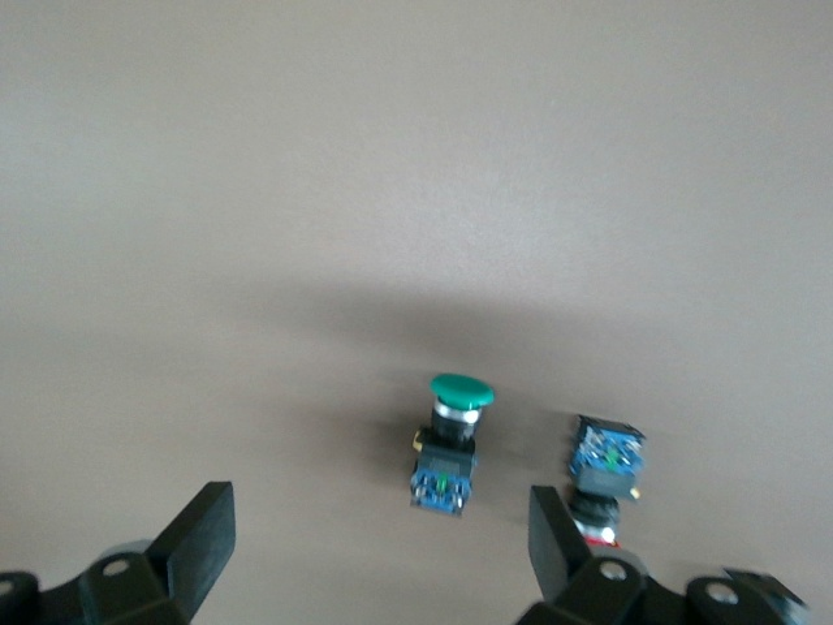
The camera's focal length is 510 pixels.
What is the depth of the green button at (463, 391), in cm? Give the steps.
Actual span ≈ 3.5 cm
Edges: (434, 391), (492, 391)
Span in pixels = 492 - 434 = 58 px
Depth = focal length · actual span / span in pixels = 510 · 3.5 / 58 = 30.8 cm
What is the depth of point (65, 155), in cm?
32.9
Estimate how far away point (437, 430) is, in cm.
30.1
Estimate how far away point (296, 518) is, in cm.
34.2
